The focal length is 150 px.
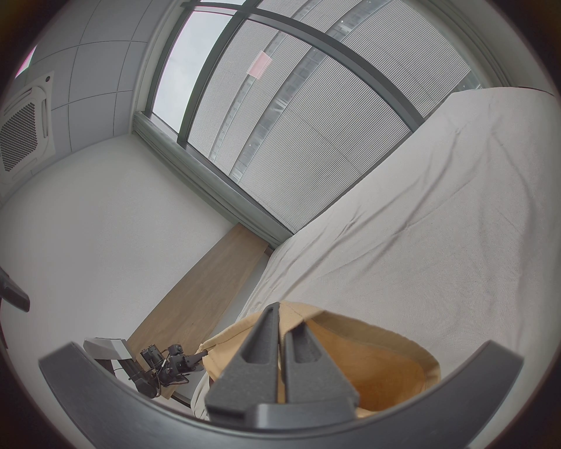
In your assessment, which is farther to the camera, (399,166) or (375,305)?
(399,166)

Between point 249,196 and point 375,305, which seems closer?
point 375,305

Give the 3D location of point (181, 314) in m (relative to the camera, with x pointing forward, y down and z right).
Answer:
(0.789, 0.574, -0.639)

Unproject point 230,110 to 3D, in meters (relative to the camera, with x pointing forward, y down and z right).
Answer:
(1.100, -1.004, -0.434)

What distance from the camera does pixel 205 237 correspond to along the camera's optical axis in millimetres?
1298

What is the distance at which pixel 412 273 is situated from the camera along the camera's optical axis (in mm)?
253

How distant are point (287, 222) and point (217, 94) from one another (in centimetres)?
138.7

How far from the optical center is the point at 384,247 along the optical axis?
384mm

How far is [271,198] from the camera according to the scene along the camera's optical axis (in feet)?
4.66

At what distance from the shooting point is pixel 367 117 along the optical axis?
81.2 centimetres

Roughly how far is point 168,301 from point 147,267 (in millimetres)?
306

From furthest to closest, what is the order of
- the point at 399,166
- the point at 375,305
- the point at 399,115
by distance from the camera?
the point at 399,115, the point at 399,166, the point at 375,305

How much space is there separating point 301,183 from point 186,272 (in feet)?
3.82

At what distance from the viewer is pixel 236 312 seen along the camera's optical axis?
1.01 metres

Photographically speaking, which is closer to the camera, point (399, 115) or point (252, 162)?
point (399, 115)

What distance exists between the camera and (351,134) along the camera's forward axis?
0.91 meters

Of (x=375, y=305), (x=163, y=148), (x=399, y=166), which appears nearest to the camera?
(x=375, y=305)

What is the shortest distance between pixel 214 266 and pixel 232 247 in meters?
0.25

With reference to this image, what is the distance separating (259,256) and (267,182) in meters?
0.69

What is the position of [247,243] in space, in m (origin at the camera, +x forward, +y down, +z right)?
(1.431, 0.174, -0.309)

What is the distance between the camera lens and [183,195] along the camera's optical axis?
4.572 feet

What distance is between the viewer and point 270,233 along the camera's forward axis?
1.46m

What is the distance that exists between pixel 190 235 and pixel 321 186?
3.911ft
